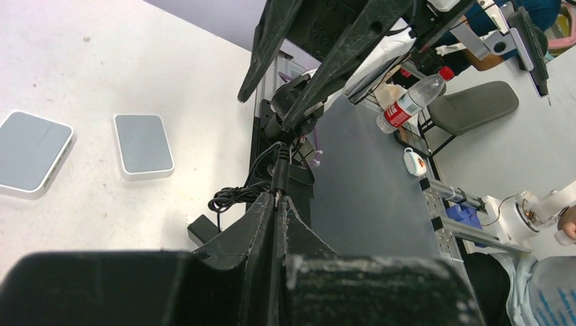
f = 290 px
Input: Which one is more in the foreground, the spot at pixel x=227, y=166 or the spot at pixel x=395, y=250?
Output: The spot at pixel x=227, y=166
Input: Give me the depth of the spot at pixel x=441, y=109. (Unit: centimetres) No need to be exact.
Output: Around 231 cm
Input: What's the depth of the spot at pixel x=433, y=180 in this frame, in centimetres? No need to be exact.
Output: Around 83 cm
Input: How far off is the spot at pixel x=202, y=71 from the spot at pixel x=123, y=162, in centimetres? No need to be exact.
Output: Around 28 cm
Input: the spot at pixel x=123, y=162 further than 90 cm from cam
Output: No
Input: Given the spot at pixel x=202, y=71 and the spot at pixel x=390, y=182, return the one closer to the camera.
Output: The spot at pixel x=202, y=71
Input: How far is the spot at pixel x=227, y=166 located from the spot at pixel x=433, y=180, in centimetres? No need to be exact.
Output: Around 61 cm
